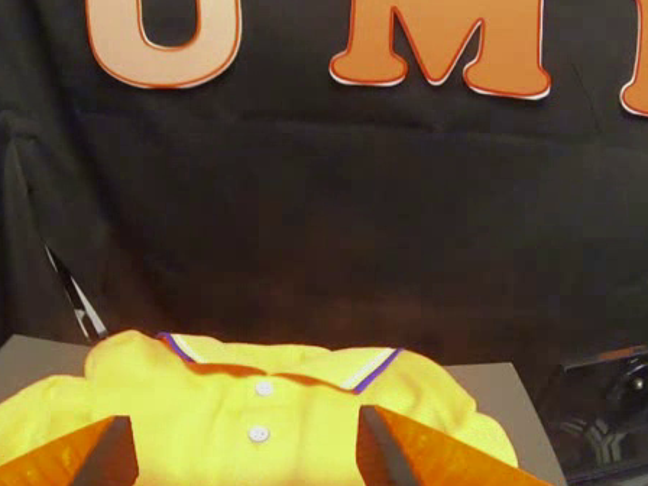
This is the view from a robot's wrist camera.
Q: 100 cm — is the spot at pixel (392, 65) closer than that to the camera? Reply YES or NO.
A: YES
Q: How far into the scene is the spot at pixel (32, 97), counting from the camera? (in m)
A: 0.682
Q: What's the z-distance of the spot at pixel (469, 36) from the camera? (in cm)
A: 65.3
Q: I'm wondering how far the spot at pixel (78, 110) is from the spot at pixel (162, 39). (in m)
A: 0.225
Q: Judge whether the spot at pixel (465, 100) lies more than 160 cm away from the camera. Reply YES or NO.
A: NO
